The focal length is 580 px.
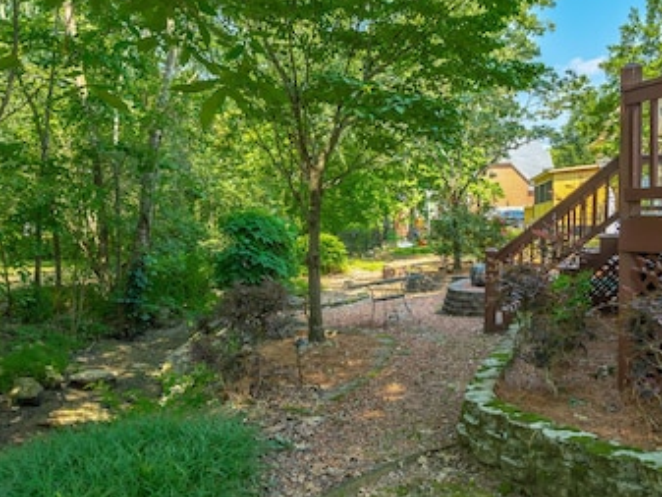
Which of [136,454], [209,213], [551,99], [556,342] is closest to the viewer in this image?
[136,454]

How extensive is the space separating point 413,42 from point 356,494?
178 inches

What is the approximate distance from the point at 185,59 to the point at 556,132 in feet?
69.2

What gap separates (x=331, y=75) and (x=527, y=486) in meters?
3.93

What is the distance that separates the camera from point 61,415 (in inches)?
251

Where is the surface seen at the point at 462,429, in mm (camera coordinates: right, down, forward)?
(942, 1279, 4124)

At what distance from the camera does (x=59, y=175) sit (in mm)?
8400

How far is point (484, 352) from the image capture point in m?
6.73

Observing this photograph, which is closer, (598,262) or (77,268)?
(598,262)

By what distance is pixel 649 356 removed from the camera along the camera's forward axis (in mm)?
3855

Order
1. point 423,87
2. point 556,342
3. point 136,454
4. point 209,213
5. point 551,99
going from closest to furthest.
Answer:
point 136,454, point 556,342, point 423,87, point 209,213, point 551,99

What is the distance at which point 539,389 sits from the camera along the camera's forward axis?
4489 mm

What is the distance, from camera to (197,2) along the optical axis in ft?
7.59

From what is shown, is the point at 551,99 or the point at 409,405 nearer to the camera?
the point at 409,405

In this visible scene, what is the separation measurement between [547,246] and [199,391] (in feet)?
15.0

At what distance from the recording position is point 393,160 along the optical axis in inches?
311

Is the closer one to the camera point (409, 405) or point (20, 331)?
point (409, 405)

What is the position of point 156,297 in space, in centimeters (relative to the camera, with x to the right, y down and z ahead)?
(-317, 87, 1060)

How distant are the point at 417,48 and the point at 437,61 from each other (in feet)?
2.83

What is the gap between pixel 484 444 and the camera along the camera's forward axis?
150 inches

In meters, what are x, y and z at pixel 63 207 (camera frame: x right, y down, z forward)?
(-3.91, -0.62, 8.53)

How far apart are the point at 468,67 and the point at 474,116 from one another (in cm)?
1228

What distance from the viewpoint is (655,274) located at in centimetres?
383
